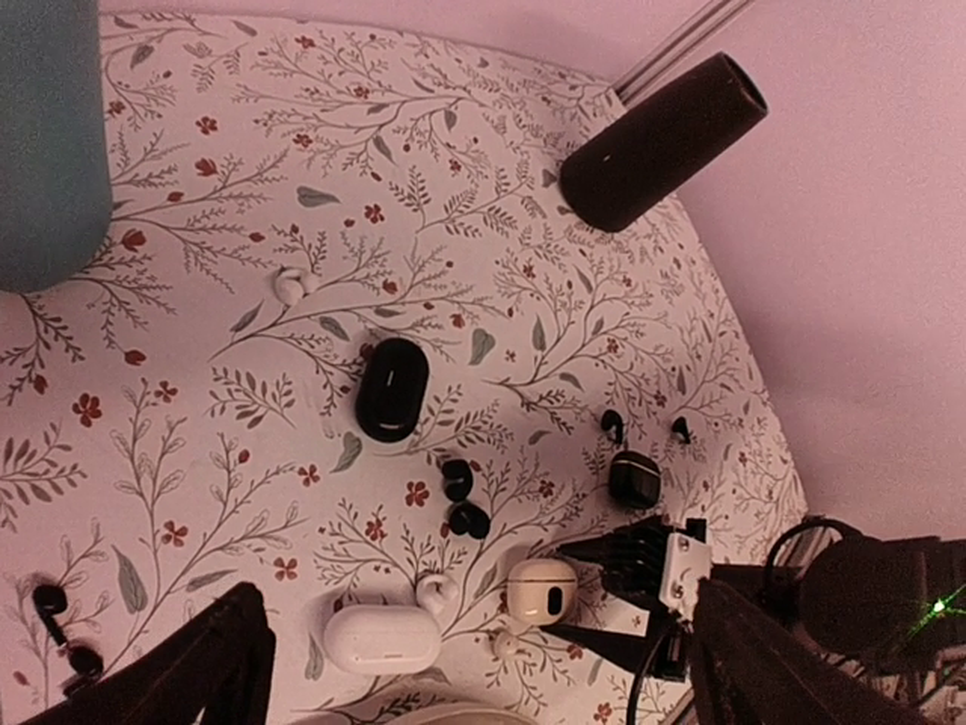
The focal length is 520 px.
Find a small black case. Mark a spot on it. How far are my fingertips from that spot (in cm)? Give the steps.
Where the fingertips would meet: at (480, 616), depth ~ 9.4 cm
Small black case: at (397, 370), depth ~ 30.3 cm
Ahead = object depth - fingertip depth = 30.3 - 9.4 = 20.9 cm
Right of the fingertips ~ -4.8 cm
Down from the fingertips ~ -4.3 cm
Straight-line distance = sqrt(ahead**2 + right**2 + down**2) = sqrt(20.9**2 + (-4.8)**2 + (-4.3)**2) = 21.9 cm
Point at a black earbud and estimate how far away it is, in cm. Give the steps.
Pixel: (458, 475)
Edges: (455, 459), (460, 501)
Apparent size = sqrt((460 - 455)**2 + (501 - 459)**2) = 42 px
Real size ~ 2.7 cm
Distance from the camera = focal length * real size / apparent size = 520 * 2.7 / 42 = 33.4 cm
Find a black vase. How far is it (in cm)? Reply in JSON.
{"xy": [669, 136], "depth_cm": 41.0}
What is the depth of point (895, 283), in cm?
50.3
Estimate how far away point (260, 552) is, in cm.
24.2
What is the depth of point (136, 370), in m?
0.235
